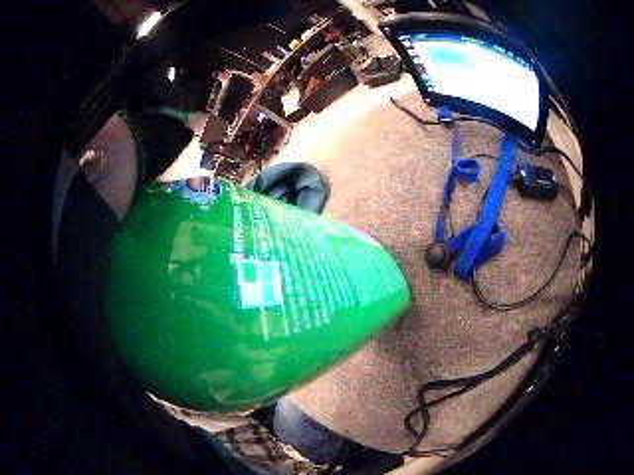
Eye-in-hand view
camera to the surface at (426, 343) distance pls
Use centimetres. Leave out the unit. 7.7
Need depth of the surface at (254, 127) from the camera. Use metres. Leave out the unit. 2.528
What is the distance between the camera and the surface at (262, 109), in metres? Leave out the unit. 1.676
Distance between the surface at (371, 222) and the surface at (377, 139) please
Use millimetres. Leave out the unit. 101
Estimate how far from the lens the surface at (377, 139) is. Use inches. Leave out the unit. 6.0
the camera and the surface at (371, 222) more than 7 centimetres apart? Yes.
